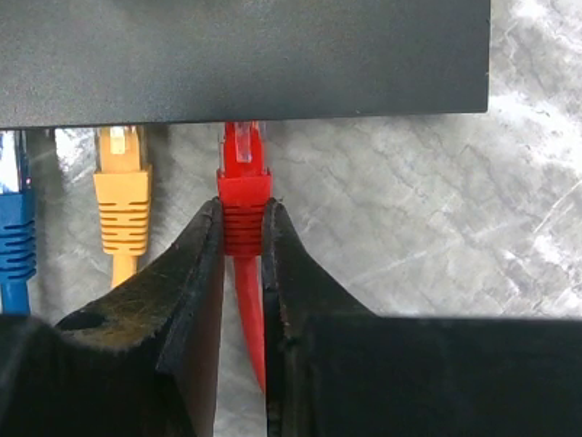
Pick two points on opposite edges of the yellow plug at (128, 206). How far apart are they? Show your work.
Physical size ≈ 1.2 cm
Opposite edges: (99, 206), (150, 206)
Apparent size = 150 − 99 = 51 px
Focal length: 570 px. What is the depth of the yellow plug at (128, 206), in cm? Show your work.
Depth = focal length × physical size / apparent size = 570 × 1.2 / 51 = 13.4 cm
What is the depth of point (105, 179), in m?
0.138
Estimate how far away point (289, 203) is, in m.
0.157
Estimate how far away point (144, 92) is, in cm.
12.4
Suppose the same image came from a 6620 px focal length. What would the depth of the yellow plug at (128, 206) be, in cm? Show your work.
Depth = focal length × physical size / apparent size = 6620 × 1.2 / 51 = 155.8 cm
